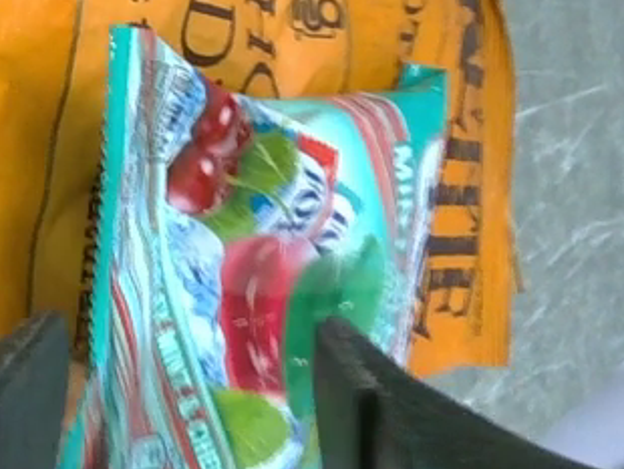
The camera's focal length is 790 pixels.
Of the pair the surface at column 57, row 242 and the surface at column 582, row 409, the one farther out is the surface at column 582, row 409.
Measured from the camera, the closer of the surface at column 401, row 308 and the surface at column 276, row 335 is the surface at column 276, row 335.
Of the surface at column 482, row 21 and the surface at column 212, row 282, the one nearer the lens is the surface at column 212, row 282.
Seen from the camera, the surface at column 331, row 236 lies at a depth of 196 mm.
